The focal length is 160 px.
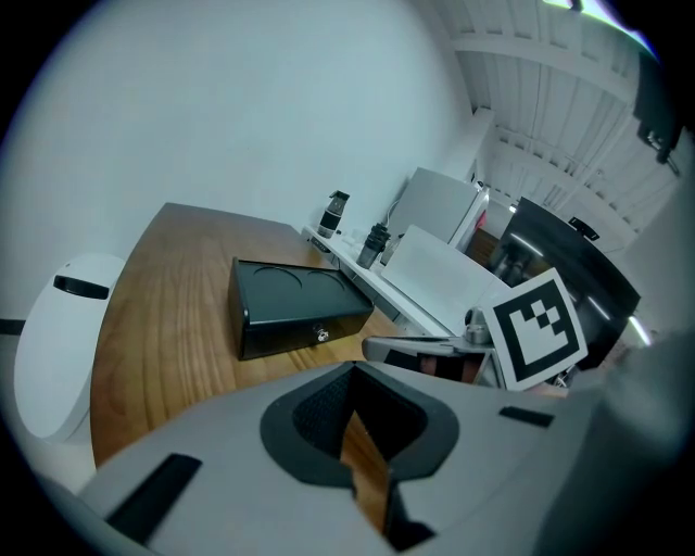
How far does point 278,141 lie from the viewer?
1.785 feet

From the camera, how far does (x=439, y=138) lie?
42.14 inches

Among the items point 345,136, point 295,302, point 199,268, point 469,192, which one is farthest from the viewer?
point 469,192

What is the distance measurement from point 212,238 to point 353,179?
2.703 feet

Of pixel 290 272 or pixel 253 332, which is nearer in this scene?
pixel 253 332

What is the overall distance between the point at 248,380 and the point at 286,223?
810mm

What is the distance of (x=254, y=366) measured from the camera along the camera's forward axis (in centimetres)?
18.8

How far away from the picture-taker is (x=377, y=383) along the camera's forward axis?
78 millimetres

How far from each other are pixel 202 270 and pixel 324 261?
1.362 feet

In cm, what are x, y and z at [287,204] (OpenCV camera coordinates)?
(-31.7, -38.4, 76.1)

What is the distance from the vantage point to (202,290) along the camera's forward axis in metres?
0.24

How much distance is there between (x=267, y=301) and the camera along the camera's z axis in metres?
0.21

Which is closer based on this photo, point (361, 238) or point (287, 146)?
point (287, 146)

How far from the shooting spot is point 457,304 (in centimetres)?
49.7

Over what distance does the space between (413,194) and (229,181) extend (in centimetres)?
111.7

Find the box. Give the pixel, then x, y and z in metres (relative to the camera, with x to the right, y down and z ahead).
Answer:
[293, 305], at (-0.081, 0.037, 0.230)

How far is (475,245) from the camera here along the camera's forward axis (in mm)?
3922

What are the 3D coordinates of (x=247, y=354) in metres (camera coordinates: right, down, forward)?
(-0.134, 0.097, 0.183)
